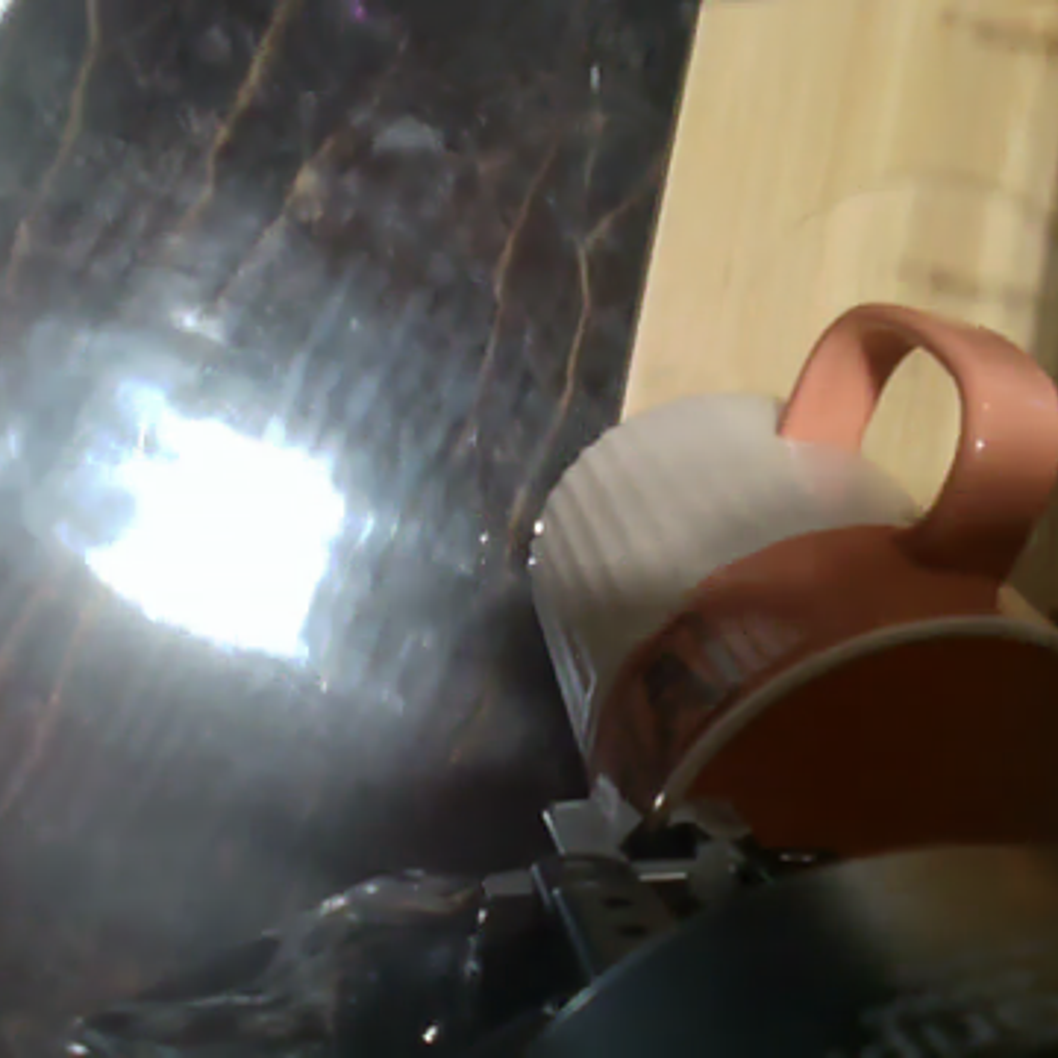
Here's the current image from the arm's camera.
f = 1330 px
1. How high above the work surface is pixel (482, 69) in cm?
0.0 centimeters
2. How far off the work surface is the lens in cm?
34.4 centimeters
